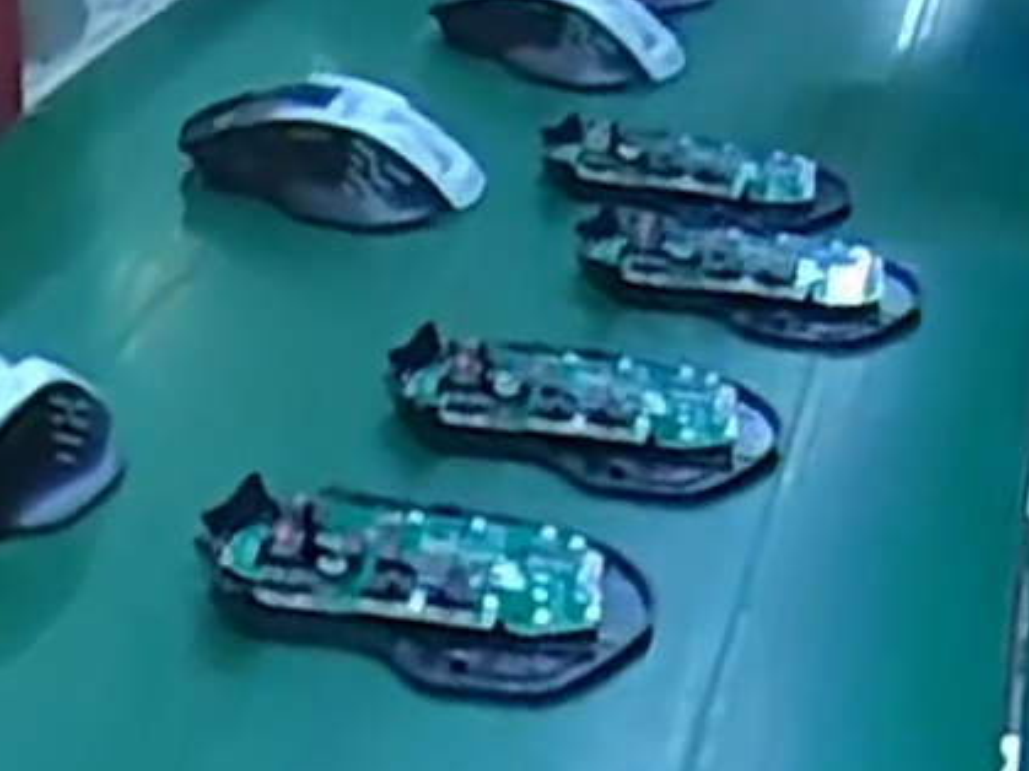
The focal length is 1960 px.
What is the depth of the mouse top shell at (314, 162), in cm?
73.3
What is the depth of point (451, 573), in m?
0.506
